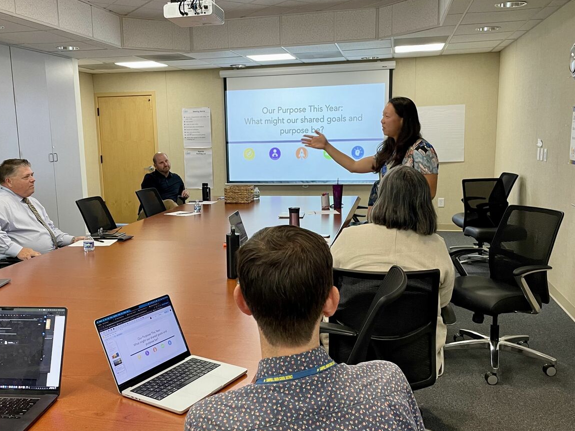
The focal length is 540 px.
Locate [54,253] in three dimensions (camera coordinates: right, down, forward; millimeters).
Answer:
(-1460, 241, 3308)

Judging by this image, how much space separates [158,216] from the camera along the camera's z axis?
486cm

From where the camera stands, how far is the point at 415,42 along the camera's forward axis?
643 cm

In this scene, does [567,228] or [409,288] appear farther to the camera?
[567,228]

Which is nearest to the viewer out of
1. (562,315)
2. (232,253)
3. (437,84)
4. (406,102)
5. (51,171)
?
(232,253)

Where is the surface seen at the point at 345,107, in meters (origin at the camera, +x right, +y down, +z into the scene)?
(0.84, -1.56, 7.96)

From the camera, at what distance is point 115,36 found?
20.1 ft

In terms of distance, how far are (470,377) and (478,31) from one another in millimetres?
3897

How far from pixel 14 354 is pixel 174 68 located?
713 cm

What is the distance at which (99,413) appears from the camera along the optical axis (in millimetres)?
1377

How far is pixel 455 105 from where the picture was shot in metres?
7.72

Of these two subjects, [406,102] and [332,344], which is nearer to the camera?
[332,344]

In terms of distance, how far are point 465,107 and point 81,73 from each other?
5.69 meters

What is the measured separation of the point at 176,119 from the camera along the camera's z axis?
27.5 feet

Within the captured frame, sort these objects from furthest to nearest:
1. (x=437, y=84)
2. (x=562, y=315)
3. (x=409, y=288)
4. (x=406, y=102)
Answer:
(x=437, y=84) → (x=562, y=315) → (x=406, y=102) → (x=409, y=288)

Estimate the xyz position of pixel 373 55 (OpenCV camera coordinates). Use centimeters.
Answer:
(113, -212, 734)

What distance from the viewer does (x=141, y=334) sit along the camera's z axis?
5.10ft

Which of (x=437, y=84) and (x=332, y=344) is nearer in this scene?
(x=332, y=344)

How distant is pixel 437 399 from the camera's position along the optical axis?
117 inches

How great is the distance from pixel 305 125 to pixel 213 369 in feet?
22.3

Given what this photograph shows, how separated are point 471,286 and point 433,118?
4823mm

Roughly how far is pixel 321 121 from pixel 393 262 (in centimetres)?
601

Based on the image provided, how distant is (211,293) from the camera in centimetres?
239
